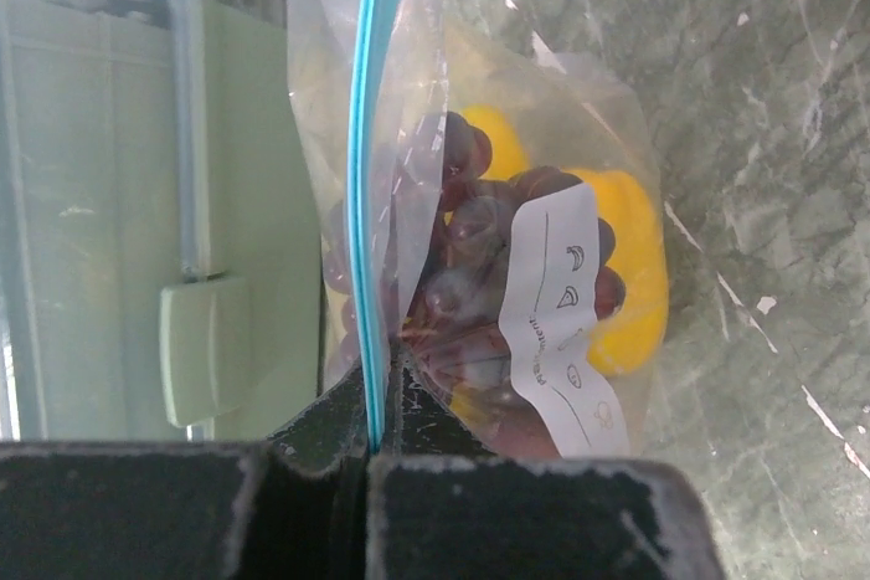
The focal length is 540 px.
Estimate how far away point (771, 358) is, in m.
0.23
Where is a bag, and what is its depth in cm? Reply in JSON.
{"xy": [515, 260], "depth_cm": 16.2}
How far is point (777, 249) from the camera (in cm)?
22.7
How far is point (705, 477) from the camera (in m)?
0.26
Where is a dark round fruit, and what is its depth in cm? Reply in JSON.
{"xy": [611, 291], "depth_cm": 18.5}
